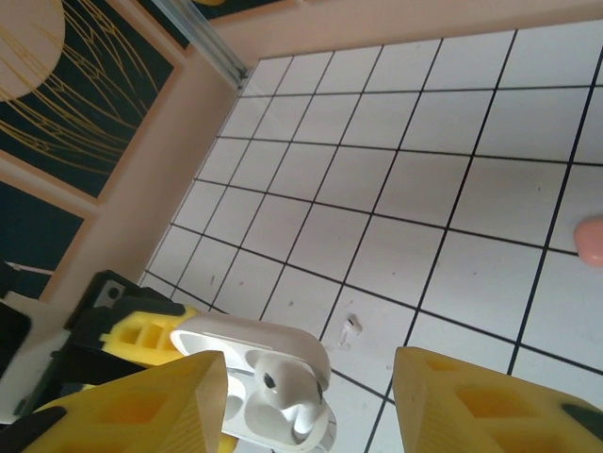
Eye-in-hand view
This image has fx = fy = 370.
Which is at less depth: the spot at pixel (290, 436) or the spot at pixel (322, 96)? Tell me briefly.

The spot at pixel (290, 436) is closest.

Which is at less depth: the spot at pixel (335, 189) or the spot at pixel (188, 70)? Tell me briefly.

The spot at pixel (335, 189) is closest.

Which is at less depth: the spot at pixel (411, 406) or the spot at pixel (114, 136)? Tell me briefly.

The spot at pixel (411, 406) is closest.

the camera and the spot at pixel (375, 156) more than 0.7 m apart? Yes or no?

no

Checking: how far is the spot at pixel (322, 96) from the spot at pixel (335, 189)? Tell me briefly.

Approximately 0.200 m.

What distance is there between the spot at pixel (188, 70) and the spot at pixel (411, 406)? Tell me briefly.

It's about 0.841 m.

